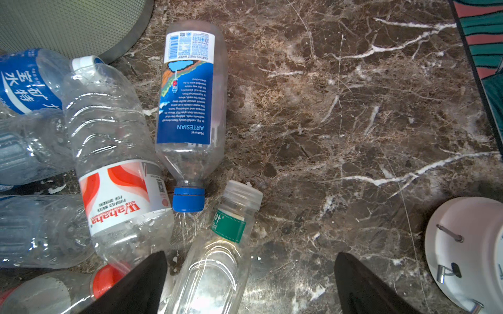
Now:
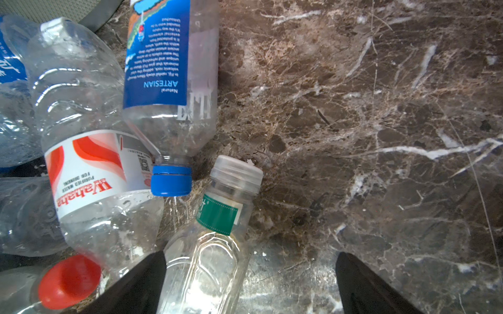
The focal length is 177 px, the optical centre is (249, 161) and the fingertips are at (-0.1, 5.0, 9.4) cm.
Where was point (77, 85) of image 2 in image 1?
[111, 121]
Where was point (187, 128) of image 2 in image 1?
[206, 159]
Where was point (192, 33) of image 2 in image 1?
[213, 89]
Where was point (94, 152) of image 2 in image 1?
[126, 179]
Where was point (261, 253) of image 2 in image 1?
[257, 257]
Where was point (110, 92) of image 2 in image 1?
[137, 126]
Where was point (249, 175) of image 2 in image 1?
[253, 196]
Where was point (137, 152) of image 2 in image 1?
[156, 177]
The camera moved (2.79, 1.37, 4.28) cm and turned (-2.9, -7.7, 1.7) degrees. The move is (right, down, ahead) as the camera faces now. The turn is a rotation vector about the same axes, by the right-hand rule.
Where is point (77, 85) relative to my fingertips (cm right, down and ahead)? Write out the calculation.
Match in image 1: (111, 121)
Lens distortion: small
With the camera's turn undone = (111, 121) rotated by (2.9, 7.7, -1.7) degrees = (143, 119)
Disparity in x = 143 − 77 = 66 px
Pixels from centre = 143 − 249 = -106 px
Depth = (focal length × move right − pixels from centre × move ahead) ÷ disparity = (177 × 2.79 − (-106) × 4.28) ÷ 66 = (493.83 − (-453.68)) ÷ 66 = 947.51 ÷ 66 = 14.4 cm
Right of the camera ≈ -14.1 cm
Down from the camera ≈ -5.9 cm
Offset = (right, down, depth) − fingertips = (-14.1, -5.9, 14.4) − (-0.1, 5.0, 9.4) = (-14.0, -10.9, 5.0) cm
Between the fingers? no
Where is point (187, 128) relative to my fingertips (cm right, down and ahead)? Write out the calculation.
Match in image 1: (206, 159)
Lens distortion: small
With the camera's turn undone = (206, 159) rotated by (2.9, 7.7, -1.7) degrees = (230, 151)
Disparity in x = 230 − 187 = 43 px
Pixels from centre = 230 − 249 = -19 px
Depth = (focal length × move right − pixels from centre × move ahead) ÷ disparity = (177 × 2.79 − (-19) × 4.28) ÷ 43 = (493.83 − (-81.32)) ÷ 43 = 575.15 ÷ 43 = 13.4 cm
Right of the camera = (x − centre x) × depth ÷ focal length = (187 − 249) × 13.4 ÷ 177 = -4.7 cm
Down from the camera = (y − centre y) × depth ÷ focal length = (128 − 161) × 13.4 ÷ 177 = -2.5 cm
Offset = (right, down, depth) − fingertips = (-4.7, -2.5, 13.4) − (-0.1, 5.0, 9.4) = (-4.6, -7.5, 4.0) cm
Between the fingers? no
